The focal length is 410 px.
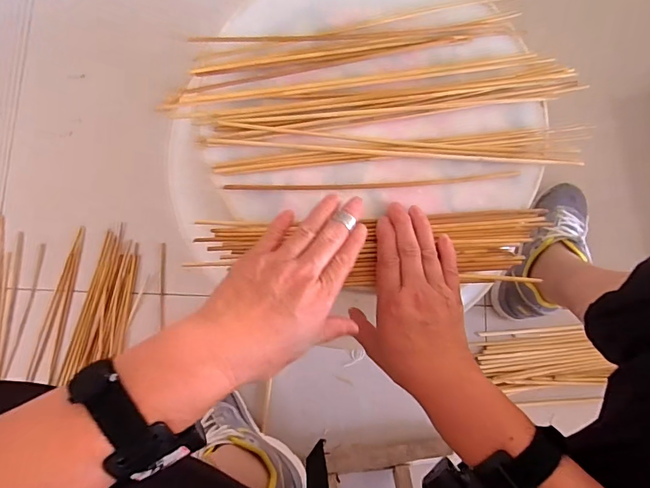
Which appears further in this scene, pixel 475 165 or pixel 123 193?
pixel 123 193

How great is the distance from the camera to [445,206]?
1.278ft

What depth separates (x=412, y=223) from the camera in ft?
1.205

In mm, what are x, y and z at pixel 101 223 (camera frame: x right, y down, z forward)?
(-366, -35, 671)

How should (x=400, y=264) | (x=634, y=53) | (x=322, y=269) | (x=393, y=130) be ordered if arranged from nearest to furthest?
1. (x=322, y=269)
2. (x=400, y=264)
3. (x=393, y=130)
4. (x=634, y=53)

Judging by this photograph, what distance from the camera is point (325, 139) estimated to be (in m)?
0.382

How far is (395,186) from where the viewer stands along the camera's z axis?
38.8cm

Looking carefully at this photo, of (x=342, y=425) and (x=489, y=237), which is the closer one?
(x=489, y=237)

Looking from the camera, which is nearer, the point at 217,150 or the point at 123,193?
the point at 217,150

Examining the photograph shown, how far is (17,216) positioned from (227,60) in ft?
1.691

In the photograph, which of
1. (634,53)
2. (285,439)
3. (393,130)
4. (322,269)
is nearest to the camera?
(322,269)

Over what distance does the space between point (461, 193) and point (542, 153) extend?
0.089 m

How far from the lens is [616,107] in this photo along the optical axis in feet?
3.147

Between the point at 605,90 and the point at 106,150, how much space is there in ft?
3.518

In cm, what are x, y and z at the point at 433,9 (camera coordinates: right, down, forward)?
(10.9, -23.4, 40.8)

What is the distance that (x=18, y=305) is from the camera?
0.650 meters

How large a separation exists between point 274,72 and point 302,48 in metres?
0.035

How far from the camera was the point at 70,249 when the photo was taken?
0.665 meters

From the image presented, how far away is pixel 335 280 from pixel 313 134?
0.146 meters

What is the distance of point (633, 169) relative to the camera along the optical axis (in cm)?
96.6

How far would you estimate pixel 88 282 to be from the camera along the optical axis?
2.171 ft

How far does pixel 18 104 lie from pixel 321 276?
0.697 metres

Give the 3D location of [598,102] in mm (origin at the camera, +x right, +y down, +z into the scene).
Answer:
(657, -341, 983)
